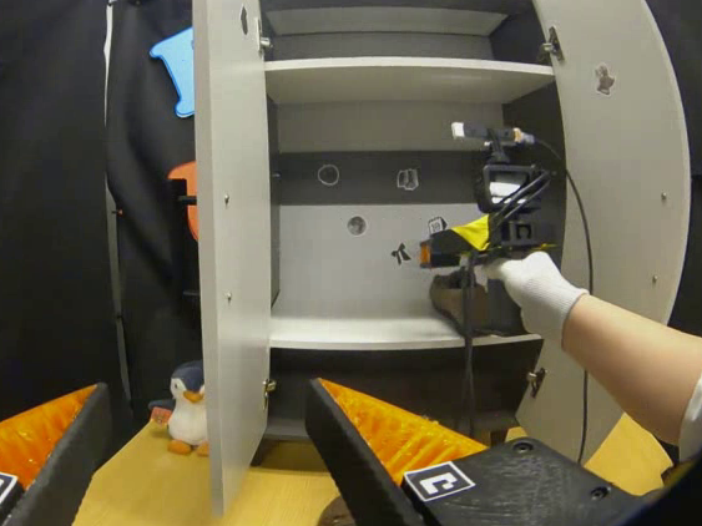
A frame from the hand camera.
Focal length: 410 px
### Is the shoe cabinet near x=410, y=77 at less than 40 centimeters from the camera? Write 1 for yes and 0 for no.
0

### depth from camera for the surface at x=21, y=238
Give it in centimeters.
~63.4 centimeters

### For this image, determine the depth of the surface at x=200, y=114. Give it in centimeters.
~25.2 centimeters

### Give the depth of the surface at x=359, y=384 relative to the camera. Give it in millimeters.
~764 millimeters

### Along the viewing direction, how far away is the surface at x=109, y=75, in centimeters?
~81.9 centimeters

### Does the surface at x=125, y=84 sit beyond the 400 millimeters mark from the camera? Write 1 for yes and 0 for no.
1

